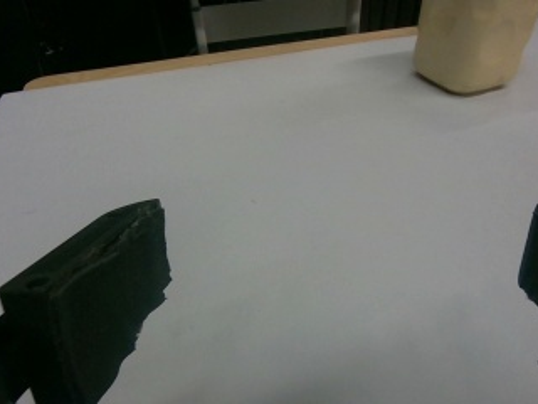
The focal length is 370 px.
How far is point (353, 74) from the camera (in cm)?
38.7
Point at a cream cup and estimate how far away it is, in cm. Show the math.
Location: (473, 42)
Endpoints: (416, 47), (525, 47)
Size in the image = 525 − 416 = 109 px
Actual size ≈ 9.8 cm
Distance from the camera = focal length × actual size / size in the image = 370 × 9.8 / 109 = 33.3 cm
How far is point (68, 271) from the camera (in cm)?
6.0
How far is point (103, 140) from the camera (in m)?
0.28
